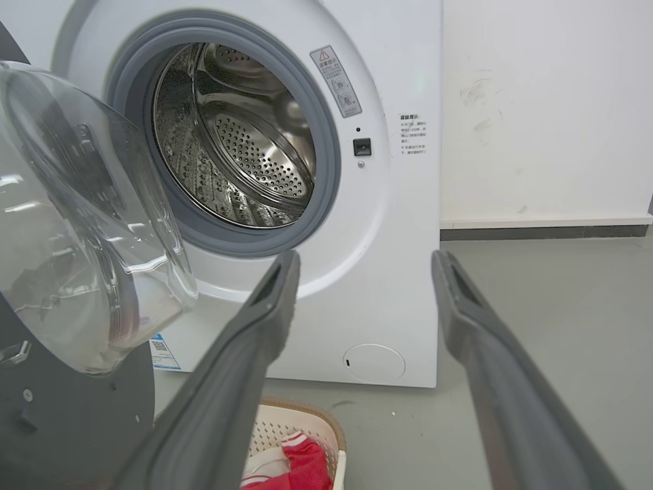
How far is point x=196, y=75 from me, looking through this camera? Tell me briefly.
Point x=196, y=75 sits about 0.807m away.
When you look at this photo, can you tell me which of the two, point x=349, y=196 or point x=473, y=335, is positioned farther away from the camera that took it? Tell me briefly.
I think point x=349, y=196.
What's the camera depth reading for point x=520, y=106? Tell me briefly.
Approximately 0.852m.
